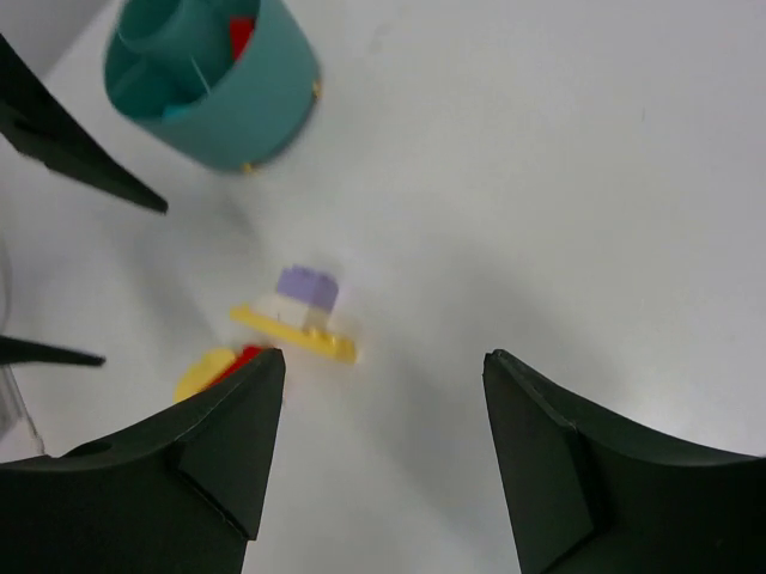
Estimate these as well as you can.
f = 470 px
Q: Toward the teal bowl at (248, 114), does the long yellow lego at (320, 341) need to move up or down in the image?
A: up
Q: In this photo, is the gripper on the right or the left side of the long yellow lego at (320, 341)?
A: right
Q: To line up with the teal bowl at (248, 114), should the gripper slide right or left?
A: left
